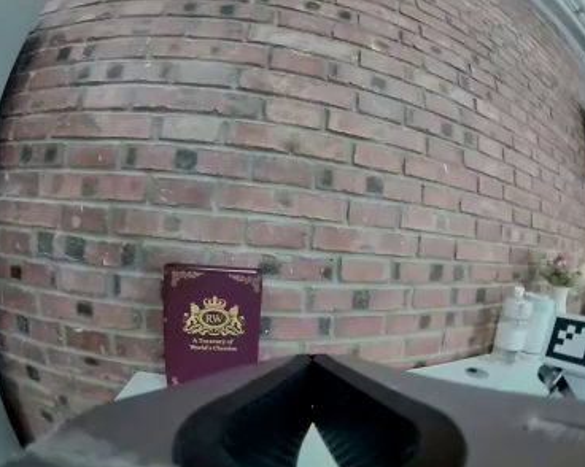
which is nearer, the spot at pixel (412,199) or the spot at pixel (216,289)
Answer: The spot at pixel (216,289)
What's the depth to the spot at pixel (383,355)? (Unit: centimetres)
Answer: 46.9 centimetres
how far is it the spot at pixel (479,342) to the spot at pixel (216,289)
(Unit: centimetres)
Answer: 69.3 centimetres
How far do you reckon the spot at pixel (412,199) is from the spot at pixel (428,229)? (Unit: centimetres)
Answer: 7.9 centimetres
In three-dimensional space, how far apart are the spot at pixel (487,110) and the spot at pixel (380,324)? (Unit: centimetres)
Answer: 66.3 centimetres
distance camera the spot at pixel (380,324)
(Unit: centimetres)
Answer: 46.6 centimetres
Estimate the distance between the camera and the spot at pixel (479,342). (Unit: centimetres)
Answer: 52.5 centimetres
